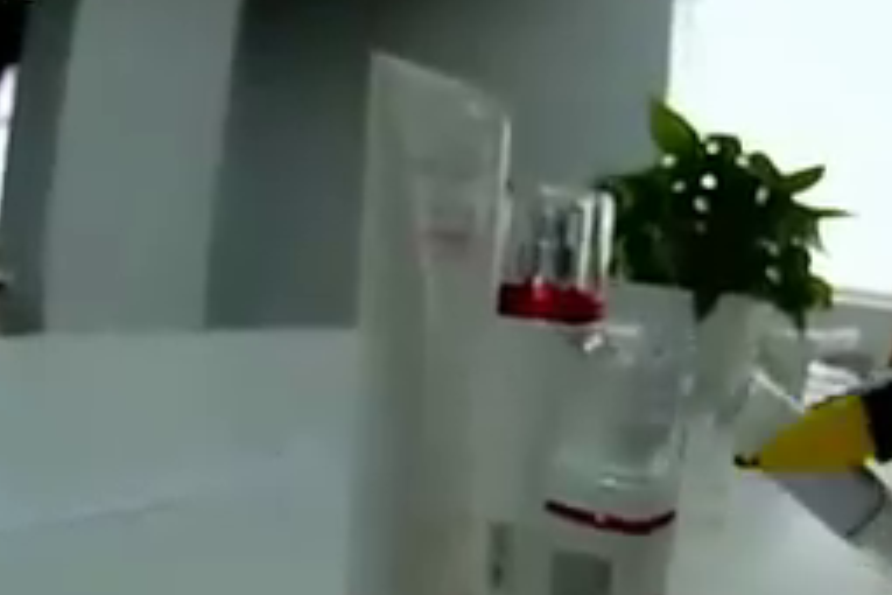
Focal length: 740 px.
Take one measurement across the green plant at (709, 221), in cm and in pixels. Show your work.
Actual span: about 30.1 cm
Opposite edges: (604, 178), (811, 263)
Span in the image = sqrt((811 - 604)^2 + (263 - 178)^2) = 224 px
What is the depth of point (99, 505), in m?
0.335
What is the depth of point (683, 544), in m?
0.384
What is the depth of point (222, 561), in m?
0.300
